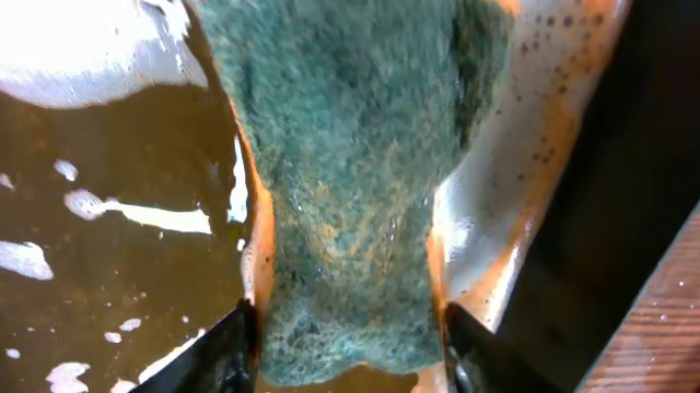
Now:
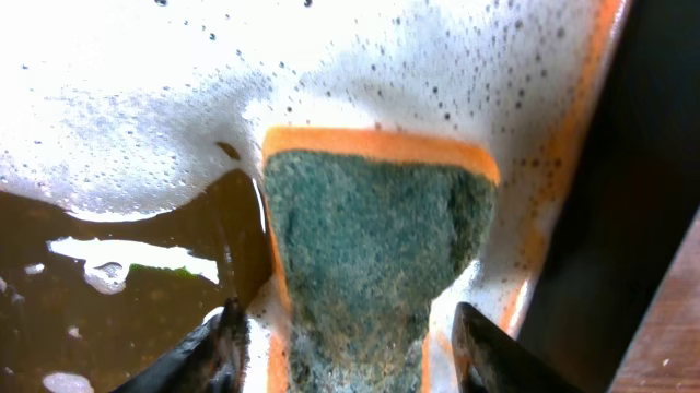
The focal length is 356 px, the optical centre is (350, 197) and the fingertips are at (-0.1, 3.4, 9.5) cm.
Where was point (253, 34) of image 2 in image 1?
out of view
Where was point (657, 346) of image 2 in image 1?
[677, 265]
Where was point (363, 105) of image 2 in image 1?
out of view
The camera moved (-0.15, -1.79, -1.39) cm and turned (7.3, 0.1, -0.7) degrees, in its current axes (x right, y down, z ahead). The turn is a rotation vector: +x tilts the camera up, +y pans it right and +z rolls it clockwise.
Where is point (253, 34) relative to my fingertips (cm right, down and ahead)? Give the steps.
Same point in image 1: out of view, so can't triangulate
Estimated depth ≈ 7.7 cm
Right of the camera = (x − centre x) × depth / focal length = (253 − 350) × 7.7 / 356 = -2.1 cm
Down from the camera = (y − centre y) × depth / focal length = (34 − 197) × 7.7 / 356 = -3.5 cm
Offset = (right, down, depth) − fingertips = (-2.1, -3.5, 7.7) − (-0.1, 3.4, 9.5) = (-2.0, -6.9, -1.8) cm
Between the fingers? no
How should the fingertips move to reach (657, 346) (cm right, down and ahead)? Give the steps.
Same point in image 1: (677, 265)
Lens distortion: small
Without the rotation = (677, 265) rotated by (-7.3, -0.1, 0.7) degrees = (686, 317)
Shift in x = 686 − 657 = 29 px
Pixels from centre = 686 − 350 = 336 px
Depth = (focal length × move right − pixels from centre × move ahead) / shift = (356 × (-0.15) − 336 × (-1.39)) / 29 = (-53.4 − (-467.04)) / 29 = 413.64 / 29 = 14.3 cm
Right of the camera ≈ 12.5 cm
Down from the camera ≈ 6.1 cm
Offset = (right, down, depth) − fingertips = (12.5, 6.1, 14.3) − (-0.1, 3.4, 9.5) = (12.6, 2.7, 4.8) cm
Between the fingers? no
